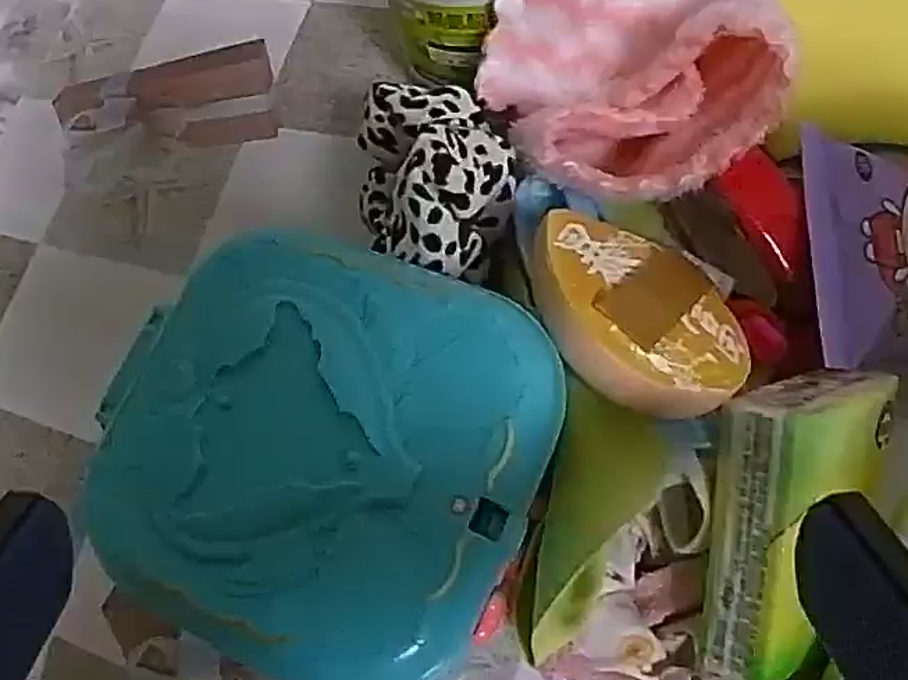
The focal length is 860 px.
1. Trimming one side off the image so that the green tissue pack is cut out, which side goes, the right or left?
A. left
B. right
B.
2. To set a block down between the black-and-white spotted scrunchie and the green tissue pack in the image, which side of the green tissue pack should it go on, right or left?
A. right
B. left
B.
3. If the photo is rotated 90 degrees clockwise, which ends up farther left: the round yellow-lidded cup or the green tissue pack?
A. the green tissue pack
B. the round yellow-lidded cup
A.
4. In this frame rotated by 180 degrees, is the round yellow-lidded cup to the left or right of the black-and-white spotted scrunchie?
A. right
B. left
B.
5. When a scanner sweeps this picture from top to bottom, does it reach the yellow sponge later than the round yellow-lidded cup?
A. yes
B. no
B.
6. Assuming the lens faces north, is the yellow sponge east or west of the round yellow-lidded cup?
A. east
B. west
A.
